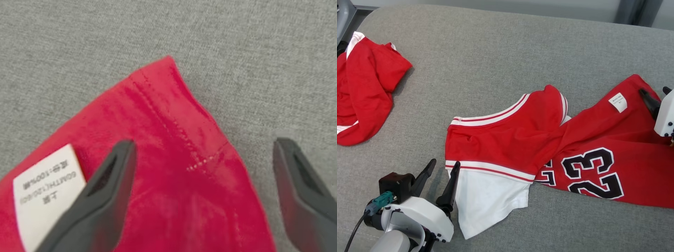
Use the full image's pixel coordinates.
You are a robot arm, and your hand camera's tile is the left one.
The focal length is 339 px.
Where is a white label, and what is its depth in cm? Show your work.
Pixel: (44, 190)
Opposite edges: (17, 224), (74, 151)
Span in the image = √((74 − 17)² + (224 − 151)²) = 93 px
True span ≈ 3.2 cm
Depth = focal length × true span ÷ span in the image = 339 × 3.2 ÷ 93 = 11.7 cm
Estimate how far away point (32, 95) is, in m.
0.16
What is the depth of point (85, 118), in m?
0.14
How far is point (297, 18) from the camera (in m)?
0.15
